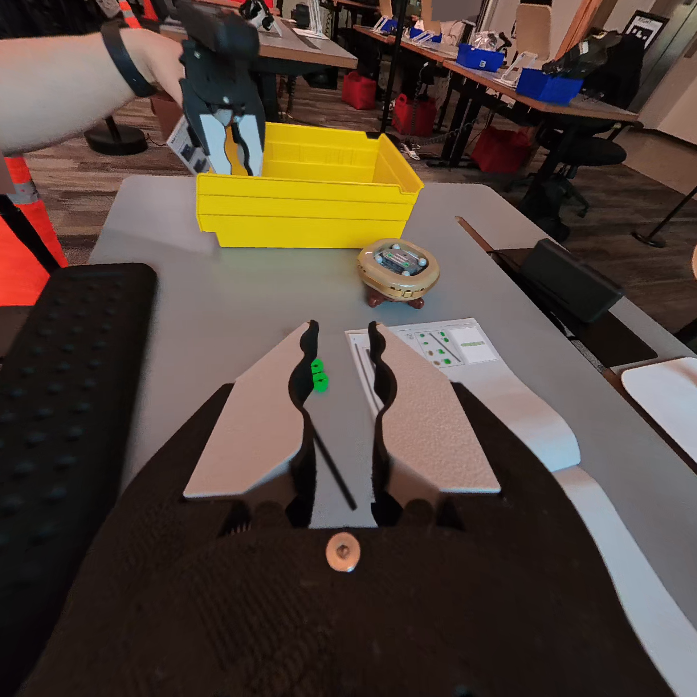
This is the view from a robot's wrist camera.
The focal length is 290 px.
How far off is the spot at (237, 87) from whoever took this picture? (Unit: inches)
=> ~13.7in
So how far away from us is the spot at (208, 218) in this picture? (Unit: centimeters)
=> ~37.3cm
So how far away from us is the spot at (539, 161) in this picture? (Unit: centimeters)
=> ~329.9cm
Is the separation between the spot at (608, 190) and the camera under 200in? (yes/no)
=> Yes
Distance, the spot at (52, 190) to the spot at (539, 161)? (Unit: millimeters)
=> ~4371mm
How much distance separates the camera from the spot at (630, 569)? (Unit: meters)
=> ~0.222m
